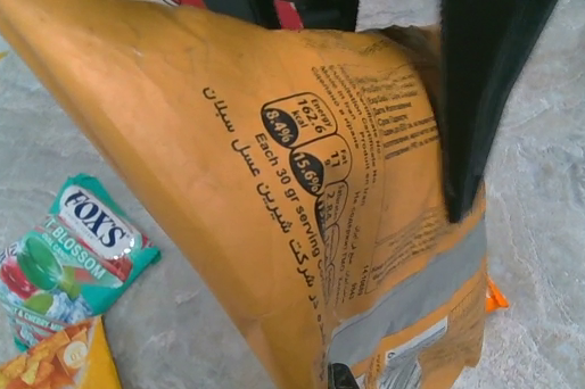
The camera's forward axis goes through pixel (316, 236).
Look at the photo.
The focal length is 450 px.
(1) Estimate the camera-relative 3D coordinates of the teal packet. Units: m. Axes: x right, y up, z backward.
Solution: (-0.212, -0.031, -0.375)
